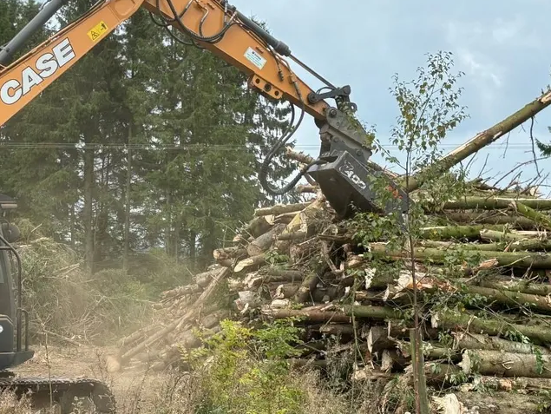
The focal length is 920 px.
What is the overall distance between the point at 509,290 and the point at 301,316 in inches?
93.3

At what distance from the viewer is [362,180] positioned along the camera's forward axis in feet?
36.7

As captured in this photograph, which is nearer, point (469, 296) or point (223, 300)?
point (469, 296)

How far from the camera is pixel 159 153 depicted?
106ft

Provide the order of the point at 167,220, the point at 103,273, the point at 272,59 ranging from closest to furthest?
1. the point at 272,59
2. the point at 103,273
3. the point at 167,220

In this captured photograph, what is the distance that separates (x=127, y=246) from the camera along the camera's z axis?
108 feet

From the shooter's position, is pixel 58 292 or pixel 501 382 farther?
pixel 58 292

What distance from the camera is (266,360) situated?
8.48 m

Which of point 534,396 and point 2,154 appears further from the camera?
point 2,154

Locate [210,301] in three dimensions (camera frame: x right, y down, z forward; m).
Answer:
(-1.06, 1.53, 14.95)

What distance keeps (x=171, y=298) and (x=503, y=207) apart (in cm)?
754

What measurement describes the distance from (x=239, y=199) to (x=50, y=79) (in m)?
22.5

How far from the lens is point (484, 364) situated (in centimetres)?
980

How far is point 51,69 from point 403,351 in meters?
4.92

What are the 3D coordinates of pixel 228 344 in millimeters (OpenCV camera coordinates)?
(-429, 1242, 8388)

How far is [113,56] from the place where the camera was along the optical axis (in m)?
33.3

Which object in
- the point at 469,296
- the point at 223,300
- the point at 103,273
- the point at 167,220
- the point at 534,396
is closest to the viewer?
the point at 469,296

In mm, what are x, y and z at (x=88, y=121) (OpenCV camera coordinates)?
(-6698, -3051, 32480)

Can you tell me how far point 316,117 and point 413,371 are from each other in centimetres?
431

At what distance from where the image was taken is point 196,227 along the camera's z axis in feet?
102

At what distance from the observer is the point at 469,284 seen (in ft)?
33.9

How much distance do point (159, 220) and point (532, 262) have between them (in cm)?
2138

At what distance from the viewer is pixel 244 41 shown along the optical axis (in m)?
11.5
